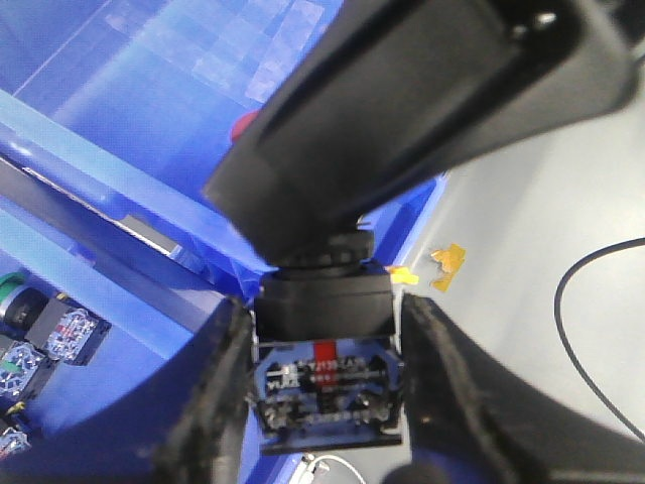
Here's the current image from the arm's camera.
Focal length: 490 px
the surface at column 229, row 429 observed depth: 0.096 m
the surface at column 499, row 333 z-depth: 1.183 m
sensor-to-surface at column 439, row 99 distance: 0.094 m
farther object (the surface at column 448, row 267 | the surface at column 72, row 16): The surface at column 448, row 267
less depth (the surface at column 389, row 120 vs the surface at column 591, row 299): The surface at column 389, row 120
Distance (the surface at column 499, row 333, the surface at column 591, row 299): 0.246 m
